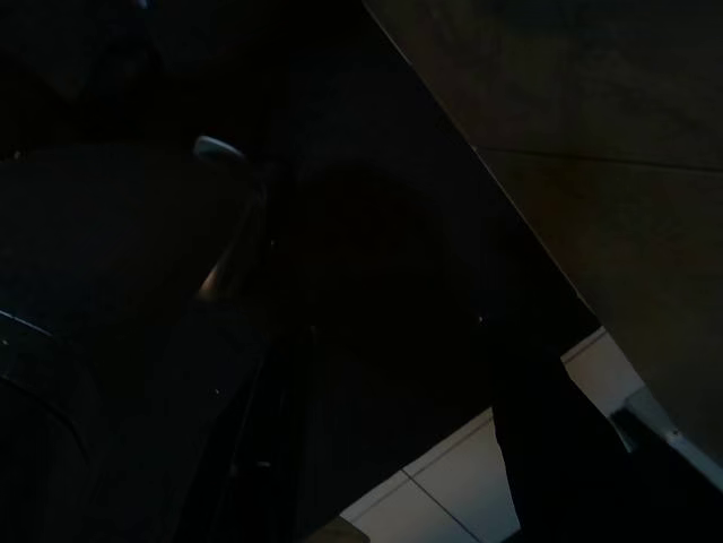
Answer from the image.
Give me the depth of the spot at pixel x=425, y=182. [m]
Roughly 0.610m
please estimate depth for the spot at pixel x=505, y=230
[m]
Roughly 0.644m
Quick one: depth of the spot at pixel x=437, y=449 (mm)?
Roughly 743mm
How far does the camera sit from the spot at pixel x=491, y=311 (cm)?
Roughly 67.1cm
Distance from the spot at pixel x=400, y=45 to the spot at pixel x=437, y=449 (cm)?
Roughly 59.8cm
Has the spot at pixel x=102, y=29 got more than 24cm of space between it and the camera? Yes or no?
Yes
